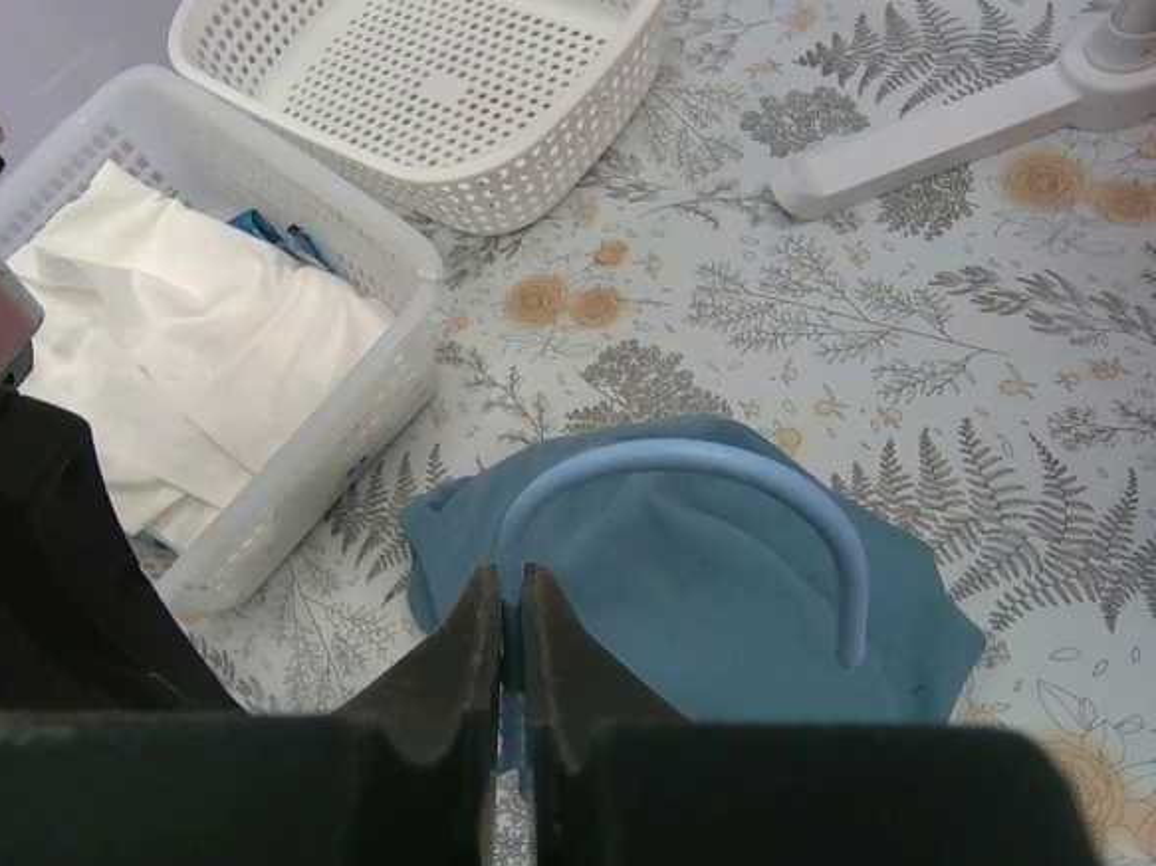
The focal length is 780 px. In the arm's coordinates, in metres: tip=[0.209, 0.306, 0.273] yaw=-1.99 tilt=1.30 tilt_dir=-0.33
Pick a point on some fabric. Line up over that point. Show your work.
Fabric: pixel (694, 575)
Going straight down, the gripper lands at: (682, 729)
Gap right in the image ≈ 0.017 m
Gap up in the image ≈ 0.061 m
Image right, in the arm's axes = (cos(yaw), sin(yaw)) = (cos(-1.99), sin(-1.99)) = (-0.407, -0.913)
Image up, in the arm's axes = (-sin(yaw), cos(yaw)) = (0.913, -0.407)
Move = gap right × image right + gap up × image up = 0.017 × (-0.407, -0.913) + 0.061 × (0.913, -0.407) = (0.049, -0.040) m
Goal = tip + move = (0.209, 0.306) + (0.049, -0.040) = (0.258, 0.266) m
Length of the move = √(0.049² + (-0.040)²) = 0.063 m
Lined up already (within 0.02 m)? 0.063 ≥ 0.02, so no
